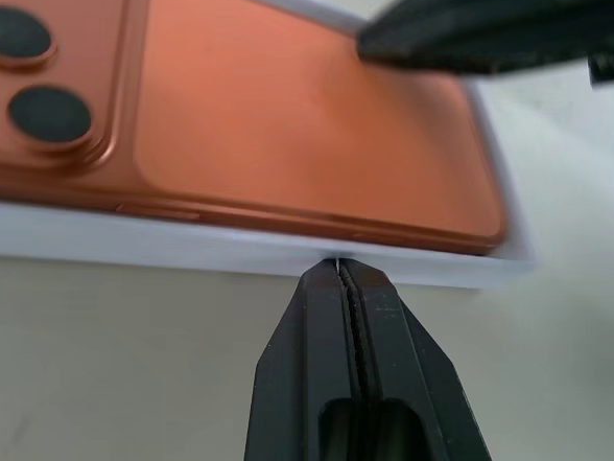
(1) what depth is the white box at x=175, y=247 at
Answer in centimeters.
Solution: 8.8 centimeters
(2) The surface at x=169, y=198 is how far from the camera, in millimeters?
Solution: 84 millimeters
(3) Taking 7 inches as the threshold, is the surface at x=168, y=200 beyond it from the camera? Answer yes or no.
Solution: no
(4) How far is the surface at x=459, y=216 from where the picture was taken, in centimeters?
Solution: 12.2 centimeters
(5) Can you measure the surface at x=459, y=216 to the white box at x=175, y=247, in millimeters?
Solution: 81 millimeters
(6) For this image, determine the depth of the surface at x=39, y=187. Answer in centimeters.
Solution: 7.2 centimeters
